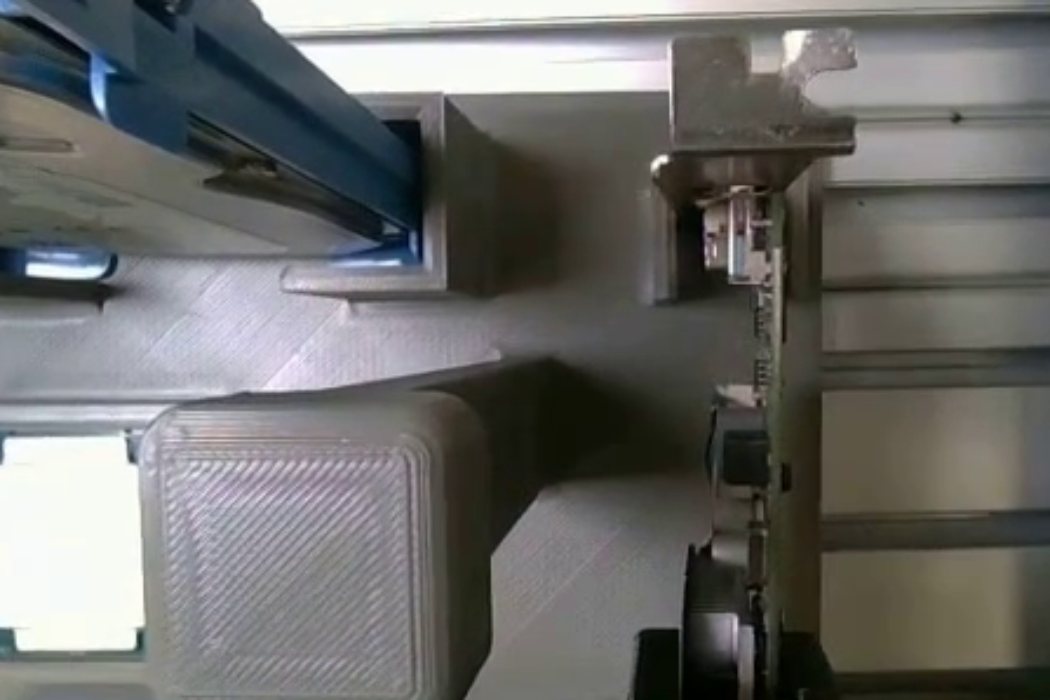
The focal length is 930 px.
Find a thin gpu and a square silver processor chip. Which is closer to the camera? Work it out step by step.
Thin gpu: at (750, 459), depth ≈ 14.4 cm
Square silver processor chip: at (50, 541), depth ≈ 20.4 cm
Depths: 14.4 < 20.4
Closer: thin gpu
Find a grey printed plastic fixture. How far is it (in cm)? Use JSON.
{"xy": [569, 529], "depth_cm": 21.7}
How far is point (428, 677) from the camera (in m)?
0.078
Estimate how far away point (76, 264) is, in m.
0.208
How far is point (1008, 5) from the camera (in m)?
0.216
